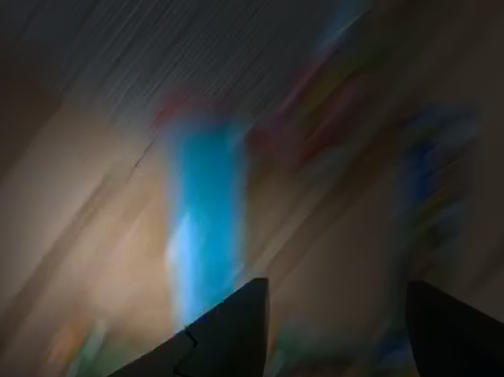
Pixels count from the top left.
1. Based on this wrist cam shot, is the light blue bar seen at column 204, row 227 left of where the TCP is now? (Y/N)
Y
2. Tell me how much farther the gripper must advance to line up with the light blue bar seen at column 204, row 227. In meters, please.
roughly 0.10 m
